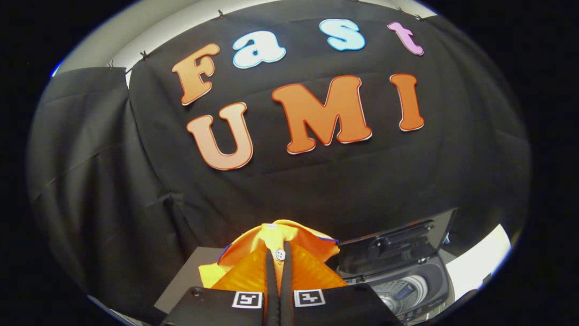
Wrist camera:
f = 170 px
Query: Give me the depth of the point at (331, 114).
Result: I'd say 0.675 m.
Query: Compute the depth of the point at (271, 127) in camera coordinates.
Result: The depth is 0.705 m.
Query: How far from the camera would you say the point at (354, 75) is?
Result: Roughly 0.613 m from the viewpoint.
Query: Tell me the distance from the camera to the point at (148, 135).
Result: About 0.705 m.
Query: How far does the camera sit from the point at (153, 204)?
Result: Somewhere near 0.704 m.
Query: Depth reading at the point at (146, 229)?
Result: Estimated at 0.627 m.
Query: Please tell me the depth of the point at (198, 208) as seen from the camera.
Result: That's 0.868 m.
